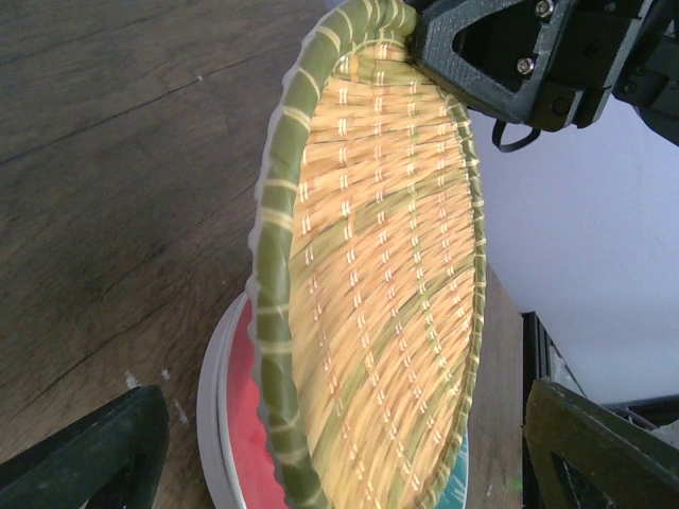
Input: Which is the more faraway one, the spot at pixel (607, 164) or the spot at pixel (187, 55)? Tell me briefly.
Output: The spot at pixel (607, 164) is further away.
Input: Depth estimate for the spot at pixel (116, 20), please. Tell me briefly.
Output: About 26.7 cm from the camera.
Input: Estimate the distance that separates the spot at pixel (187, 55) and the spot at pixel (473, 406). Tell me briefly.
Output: approx 43.1 cm
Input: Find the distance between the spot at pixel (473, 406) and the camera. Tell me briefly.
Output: Close to 45.2 cm.
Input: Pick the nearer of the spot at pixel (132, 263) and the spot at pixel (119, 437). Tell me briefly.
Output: The spot at pixel (119, 437), it seems.
